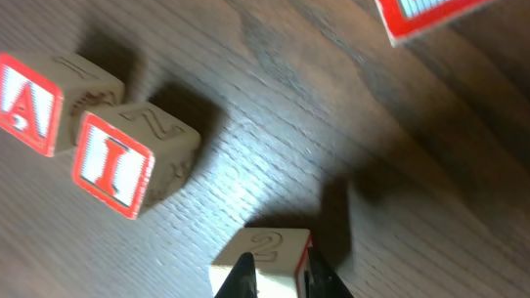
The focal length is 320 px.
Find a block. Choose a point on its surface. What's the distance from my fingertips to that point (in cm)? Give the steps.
Where the fingertips would meet: at (269, 276), depth ≈ 9.5 cm
Block: at (49, 86), depth ≈ 10.7 cm
Ahead = object depth - fingertip depth = 10.7 - 9.5 = 1.2 cm
Right of the fingertips ≈ -7.5 cm
Down from the fingertips ≈ -6.0 cm
Total distance = sqrt(ahead^2 + right^2 + down^2) = sqrt(1.2^2 + (-7.5)^2 + (-6.0)^2) = 9.7 cm
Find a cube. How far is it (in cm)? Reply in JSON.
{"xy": [277, 245], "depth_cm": 11.4}
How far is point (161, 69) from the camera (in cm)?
12.5
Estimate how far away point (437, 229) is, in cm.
10.9
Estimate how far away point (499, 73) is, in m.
0.09
